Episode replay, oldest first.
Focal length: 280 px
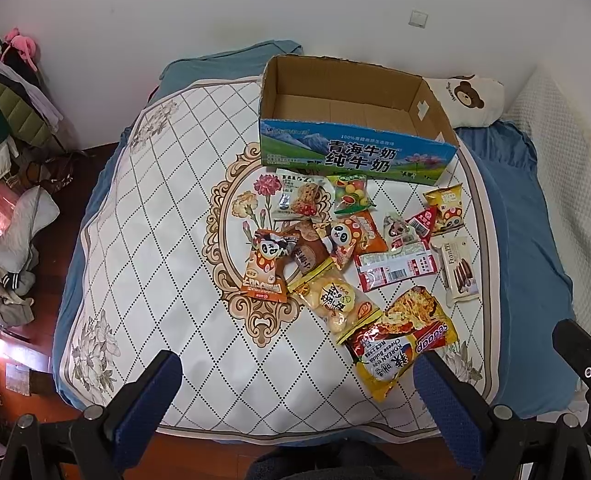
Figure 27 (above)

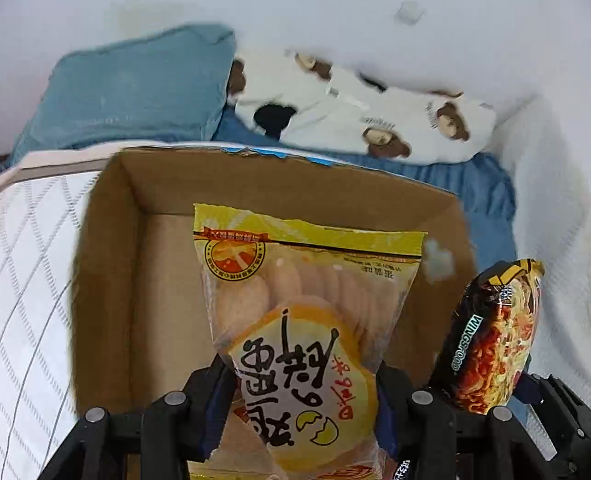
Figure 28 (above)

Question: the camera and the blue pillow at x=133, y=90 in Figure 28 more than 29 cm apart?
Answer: yes

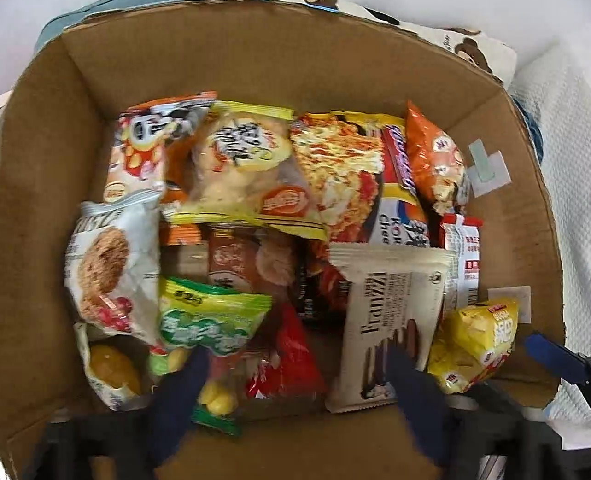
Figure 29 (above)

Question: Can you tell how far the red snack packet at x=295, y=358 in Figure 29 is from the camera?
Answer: Its depth is about 14.7 cm.

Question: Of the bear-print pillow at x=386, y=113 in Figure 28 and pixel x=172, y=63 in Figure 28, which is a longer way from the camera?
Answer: The farther one is the bear-print pillow at x=386, y=113 in Figure 28.

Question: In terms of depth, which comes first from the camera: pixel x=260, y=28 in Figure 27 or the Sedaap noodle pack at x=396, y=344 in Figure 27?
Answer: The Sedaap noodle pack at x=396, y=344 in Figure 27 is in front.

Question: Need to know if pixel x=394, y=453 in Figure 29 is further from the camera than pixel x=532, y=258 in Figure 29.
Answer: no

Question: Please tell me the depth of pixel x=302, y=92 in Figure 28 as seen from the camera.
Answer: Close to 79.5 cm.

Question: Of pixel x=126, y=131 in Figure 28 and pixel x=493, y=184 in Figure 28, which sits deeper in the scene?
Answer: Pixel x=493, y=184 in Figure 28 is farther.

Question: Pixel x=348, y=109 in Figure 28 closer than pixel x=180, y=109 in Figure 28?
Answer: no

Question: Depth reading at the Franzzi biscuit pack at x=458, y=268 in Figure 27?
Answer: Approximately 41.6 cm.

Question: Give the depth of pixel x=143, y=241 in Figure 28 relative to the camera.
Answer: 24.9 cm or so.

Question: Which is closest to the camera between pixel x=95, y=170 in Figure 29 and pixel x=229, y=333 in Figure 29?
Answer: Pixel x=229, y=333 in Figure 29, by the look of it.

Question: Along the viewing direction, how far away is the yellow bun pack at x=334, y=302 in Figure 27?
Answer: I'd say 38.9 cm.

